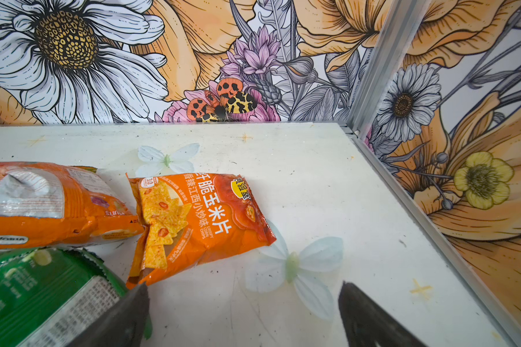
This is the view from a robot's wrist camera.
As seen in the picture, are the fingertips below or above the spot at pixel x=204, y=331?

above

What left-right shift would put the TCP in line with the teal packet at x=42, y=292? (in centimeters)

11.2cm to the left

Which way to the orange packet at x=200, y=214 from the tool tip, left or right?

left

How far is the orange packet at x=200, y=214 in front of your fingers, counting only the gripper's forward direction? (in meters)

0.106m

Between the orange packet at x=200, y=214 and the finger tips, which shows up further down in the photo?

the finger tips

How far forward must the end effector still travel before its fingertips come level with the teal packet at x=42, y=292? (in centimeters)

1.1cm

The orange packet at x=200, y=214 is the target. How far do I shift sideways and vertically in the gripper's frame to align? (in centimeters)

4.3cm to the left; 3.1cm down

